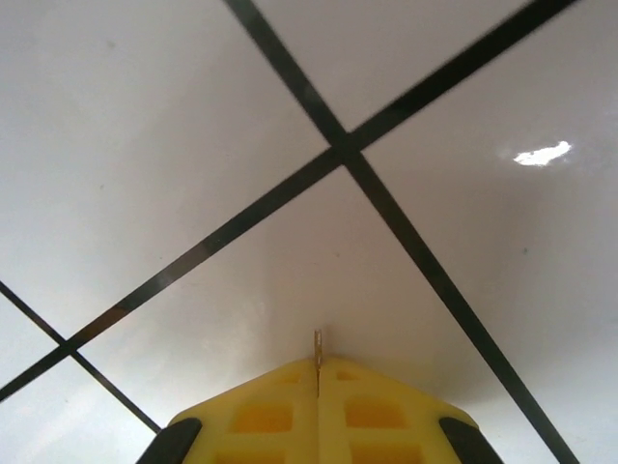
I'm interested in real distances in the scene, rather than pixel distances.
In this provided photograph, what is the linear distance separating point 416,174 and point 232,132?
34 millimetres

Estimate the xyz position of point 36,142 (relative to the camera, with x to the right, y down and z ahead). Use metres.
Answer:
(-0.058, -0.020, 0.080)

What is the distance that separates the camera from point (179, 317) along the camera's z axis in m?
0.09

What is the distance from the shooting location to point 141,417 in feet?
0.38

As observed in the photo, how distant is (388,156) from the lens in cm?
6.7

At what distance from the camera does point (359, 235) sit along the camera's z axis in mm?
74

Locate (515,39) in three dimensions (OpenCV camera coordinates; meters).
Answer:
(0.030, -0.029, 0.055)

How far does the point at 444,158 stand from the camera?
0.213 feet

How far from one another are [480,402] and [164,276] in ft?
0.26

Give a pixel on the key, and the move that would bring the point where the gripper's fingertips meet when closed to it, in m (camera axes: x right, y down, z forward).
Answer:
(318,343), offset (0.000, -0.010, -0.005)

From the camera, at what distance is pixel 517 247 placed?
0.07m

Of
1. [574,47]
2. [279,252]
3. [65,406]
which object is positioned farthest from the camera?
[65,406]

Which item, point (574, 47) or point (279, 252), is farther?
point (279, 252)

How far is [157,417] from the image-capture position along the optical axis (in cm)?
11.4

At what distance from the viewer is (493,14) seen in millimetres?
55

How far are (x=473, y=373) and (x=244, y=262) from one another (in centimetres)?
5.6

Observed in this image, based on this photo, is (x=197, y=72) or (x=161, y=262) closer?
(x=197, y=72)

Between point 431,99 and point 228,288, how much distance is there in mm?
57
